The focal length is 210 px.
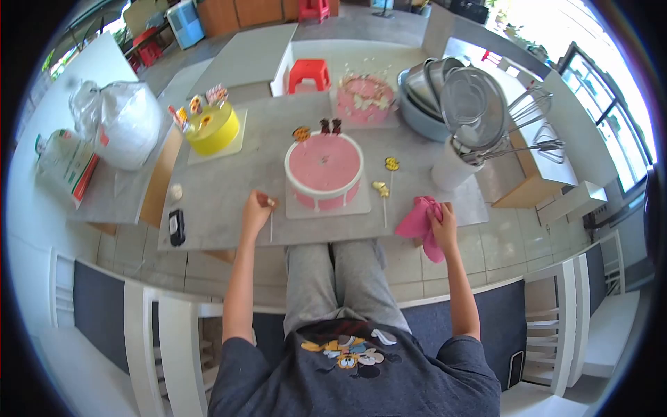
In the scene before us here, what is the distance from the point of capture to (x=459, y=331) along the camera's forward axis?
0.337m

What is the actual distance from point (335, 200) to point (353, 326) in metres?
0.295

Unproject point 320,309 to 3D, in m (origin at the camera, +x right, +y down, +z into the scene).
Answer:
(-0.034, 0.222, 0.473)

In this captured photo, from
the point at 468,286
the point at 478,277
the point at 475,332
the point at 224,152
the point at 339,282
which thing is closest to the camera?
the point at 475,332

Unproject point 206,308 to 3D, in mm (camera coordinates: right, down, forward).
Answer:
(-331, 241, 442)

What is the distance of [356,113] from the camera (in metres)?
0.574

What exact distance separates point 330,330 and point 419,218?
0.328 metres

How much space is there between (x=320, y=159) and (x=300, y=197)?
11.5cm

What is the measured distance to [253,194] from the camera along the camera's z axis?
472 mm

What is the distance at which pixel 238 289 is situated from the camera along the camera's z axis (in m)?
0.360

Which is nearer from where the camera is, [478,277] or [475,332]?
[475,332]

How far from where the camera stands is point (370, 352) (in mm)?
276

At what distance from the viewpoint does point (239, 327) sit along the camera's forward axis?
319mm

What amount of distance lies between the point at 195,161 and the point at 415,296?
3.449 ft

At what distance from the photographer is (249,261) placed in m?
0.397

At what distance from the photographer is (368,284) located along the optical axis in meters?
0.489

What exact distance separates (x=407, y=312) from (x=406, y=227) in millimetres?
310

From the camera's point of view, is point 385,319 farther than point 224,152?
No

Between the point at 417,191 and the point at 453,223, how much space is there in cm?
14.4

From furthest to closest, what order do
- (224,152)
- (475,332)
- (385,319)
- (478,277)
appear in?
(478,277) > (224,152) > (385,319) > (475,332)

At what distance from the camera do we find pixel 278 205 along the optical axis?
0.525 metres

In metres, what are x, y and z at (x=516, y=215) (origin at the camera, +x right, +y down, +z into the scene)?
(1.217, -0.001, 1.044)

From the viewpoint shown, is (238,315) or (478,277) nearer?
(238,315)
